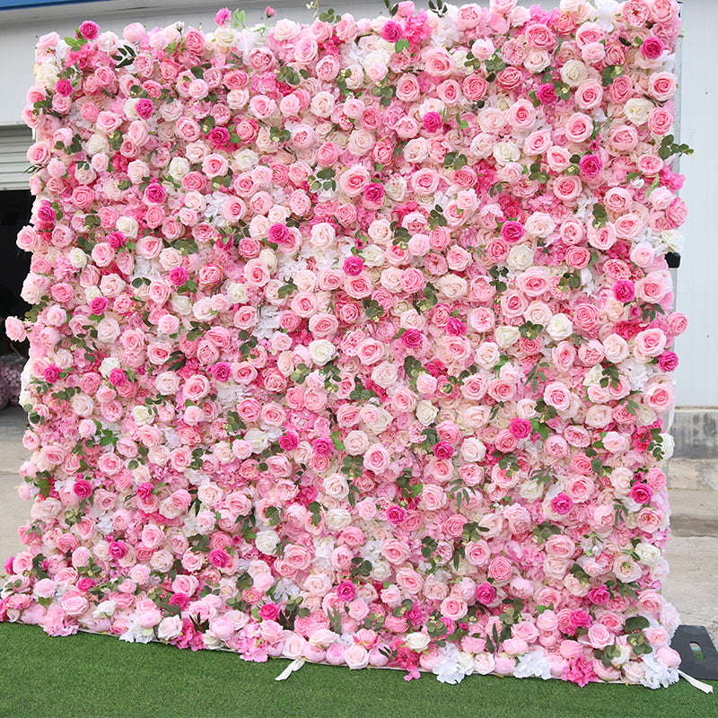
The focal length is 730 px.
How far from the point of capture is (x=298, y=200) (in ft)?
8.92

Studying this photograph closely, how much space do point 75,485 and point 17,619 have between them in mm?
632

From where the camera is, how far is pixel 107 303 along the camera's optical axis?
291 cm

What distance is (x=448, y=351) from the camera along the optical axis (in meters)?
2.64

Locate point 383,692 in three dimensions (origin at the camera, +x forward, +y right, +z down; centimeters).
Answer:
(253, 9, 116)

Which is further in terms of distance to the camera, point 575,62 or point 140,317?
point 140,317

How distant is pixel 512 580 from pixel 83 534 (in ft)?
5.66

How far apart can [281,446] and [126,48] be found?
1673mm

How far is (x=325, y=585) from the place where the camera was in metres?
2.76

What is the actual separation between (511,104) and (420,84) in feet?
1.11

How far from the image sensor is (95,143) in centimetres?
288

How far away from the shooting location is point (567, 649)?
2.62m

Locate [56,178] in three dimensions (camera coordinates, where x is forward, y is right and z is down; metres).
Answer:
(2.92, -1.22, -0.73)

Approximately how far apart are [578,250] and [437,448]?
86 centimetres

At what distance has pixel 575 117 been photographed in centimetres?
249

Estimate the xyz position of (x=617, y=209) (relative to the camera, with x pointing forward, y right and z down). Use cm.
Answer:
(252, 90, -52)

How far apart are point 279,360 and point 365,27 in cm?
128

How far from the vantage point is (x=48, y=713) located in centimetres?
238

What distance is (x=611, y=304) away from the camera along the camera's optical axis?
254 cm
